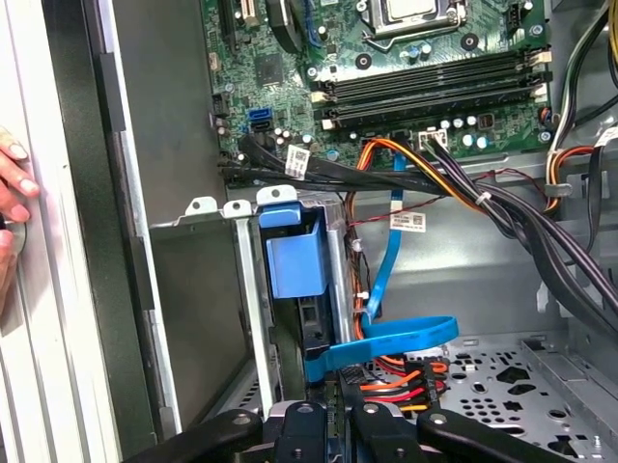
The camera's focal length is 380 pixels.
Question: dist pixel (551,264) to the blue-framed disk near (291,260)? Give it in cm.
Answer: 13.0

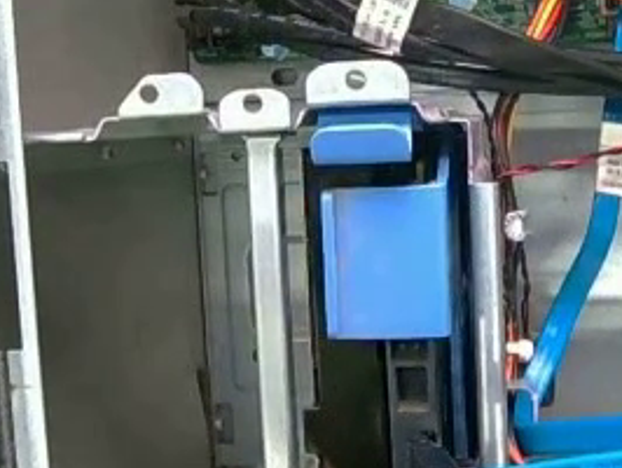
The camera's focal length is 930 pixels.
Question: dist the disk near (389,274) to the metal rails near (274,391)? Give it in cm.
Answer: 3.1

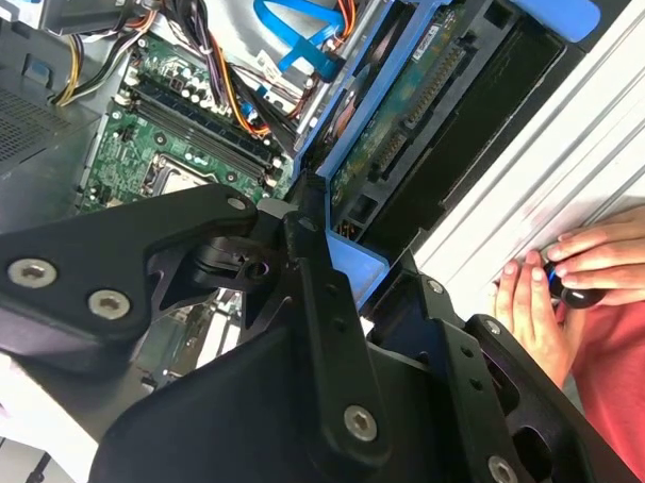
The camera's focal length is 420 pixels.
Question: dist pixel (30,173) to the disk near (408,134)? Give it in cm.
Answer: 31.8

